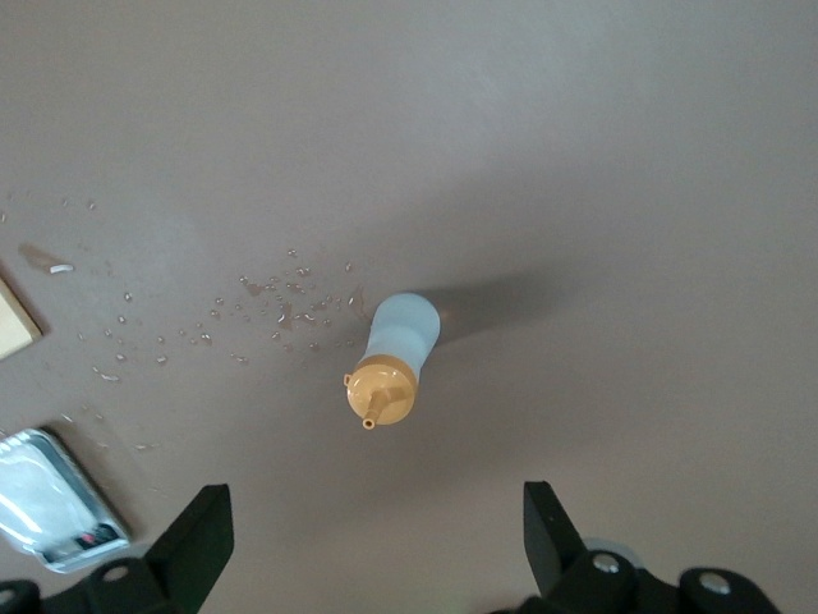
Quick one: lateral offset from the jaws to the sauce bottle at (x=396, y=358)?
Right by 0.1 centimetres
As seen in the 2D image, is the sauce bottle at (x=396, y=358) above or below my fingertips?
Above
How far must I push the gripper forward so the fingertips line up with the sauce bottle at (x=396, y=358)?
Roughly 22.6 centimetres
